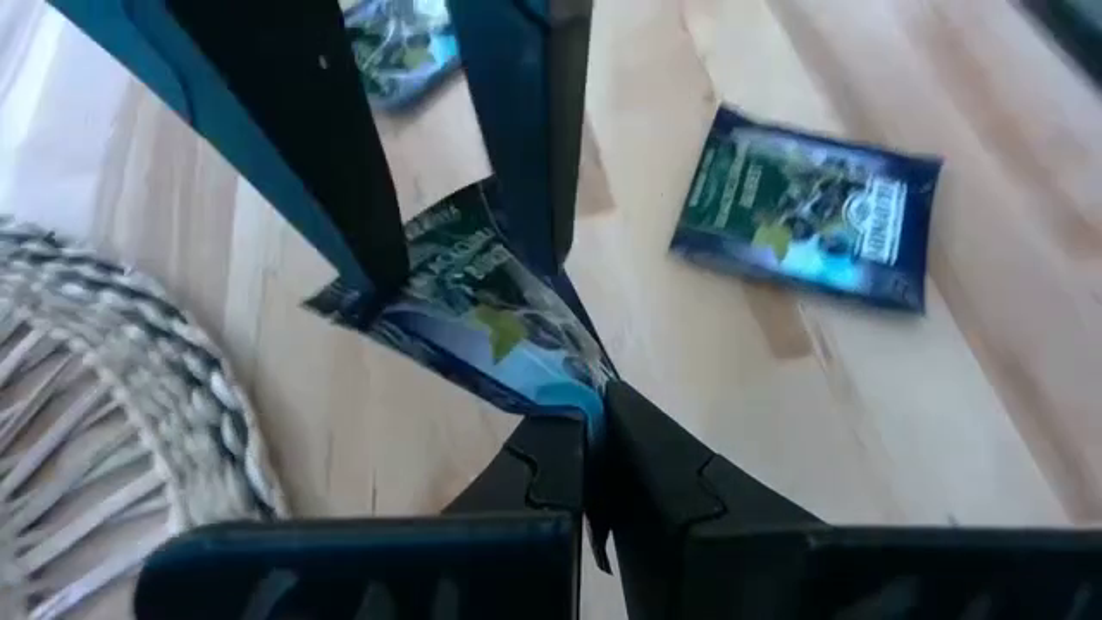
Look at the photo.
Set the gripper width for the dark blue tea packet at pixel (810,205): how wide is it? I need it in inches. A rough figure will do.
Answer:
3 in
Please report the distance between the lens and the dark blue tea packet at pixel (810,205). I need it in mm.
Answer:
176 mm
